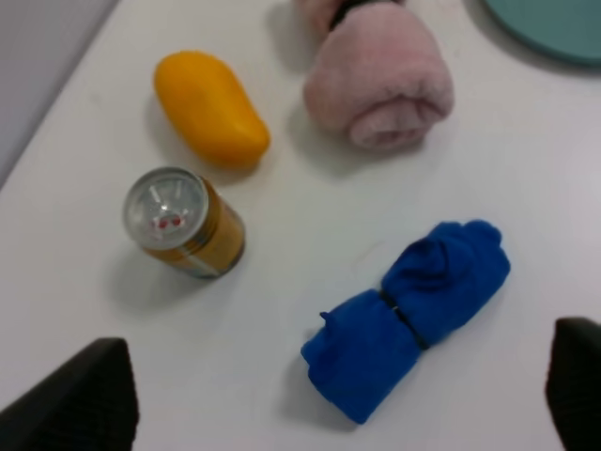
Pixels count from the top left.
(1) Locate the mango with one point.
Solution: (211, 107)
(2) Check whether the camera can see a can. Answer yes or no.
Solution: yes
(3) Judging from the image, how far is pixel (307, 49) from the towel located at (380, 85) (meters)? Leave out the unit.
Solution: 0.15
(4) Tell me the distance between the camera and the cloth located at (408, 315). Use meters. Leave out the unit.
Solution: 0.39
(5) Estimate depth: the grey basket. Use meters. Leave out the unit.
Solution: no grey basket visible
